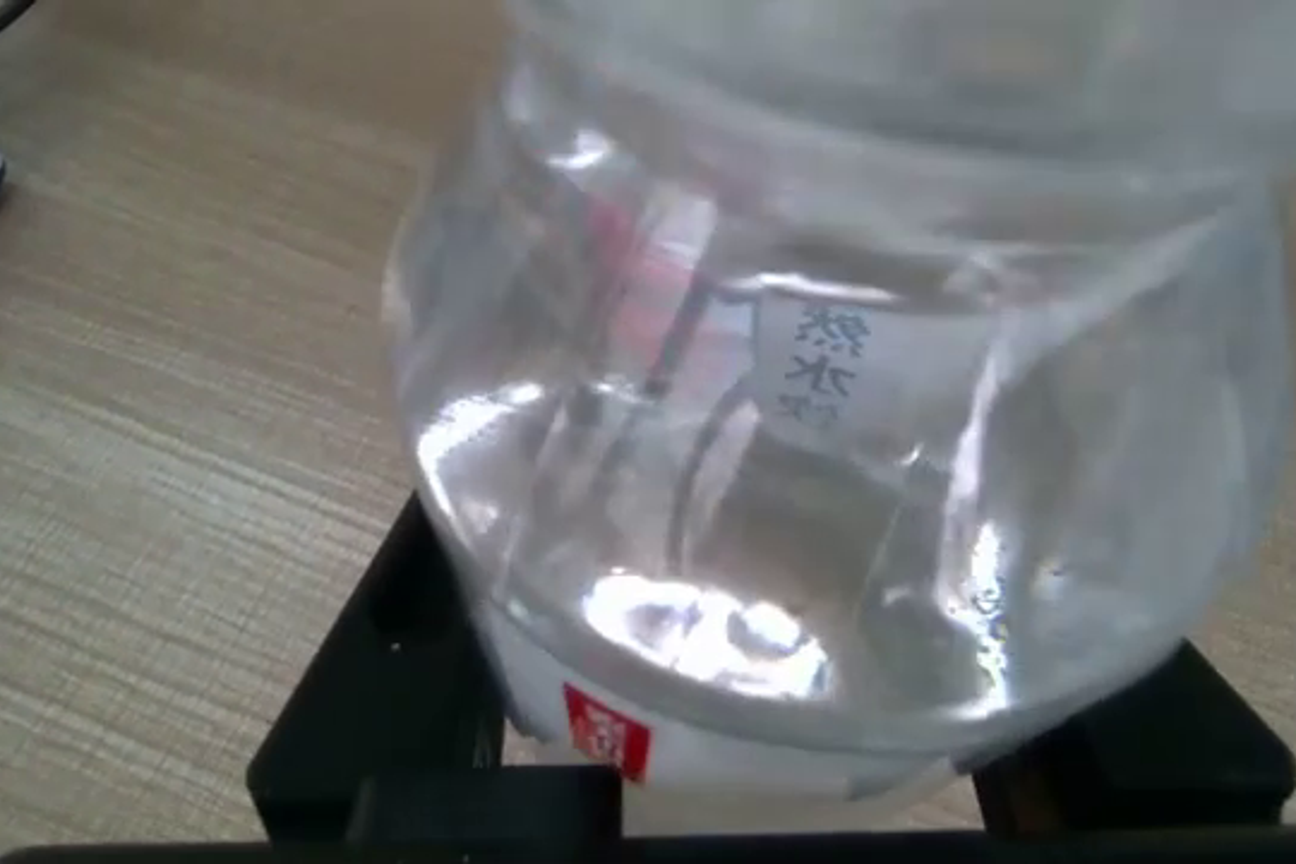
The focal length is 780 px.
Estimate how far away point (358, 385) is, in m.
0.21
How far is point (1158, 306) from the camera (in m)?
0.23
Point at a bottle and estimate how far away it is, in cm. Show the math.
Pixel: (836, 279)
Endpoints: (399, 399), (1287, 399)
Apparent size = 1287 - 399 = 888 px
True size: about 25.9 cm
Depth = focal length * true size / apparent size = 780 * 25.9 / 888 = 22.8 cm
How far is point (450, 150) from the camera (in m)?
0.25
